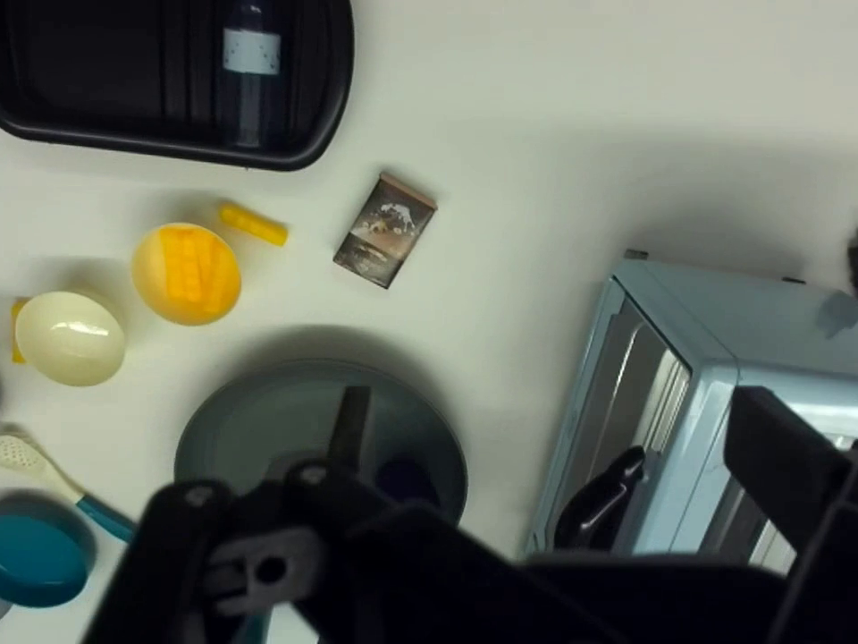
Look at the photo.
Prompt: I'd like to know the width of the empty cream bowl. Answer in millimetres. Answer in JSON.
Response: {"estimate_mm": 84}

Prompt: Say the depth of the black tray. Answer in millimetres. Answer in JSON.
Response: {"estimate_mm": 451}

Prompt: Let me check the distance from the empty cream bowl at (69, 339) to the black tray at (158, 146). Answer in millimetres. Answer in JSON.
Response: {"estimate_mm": 182}

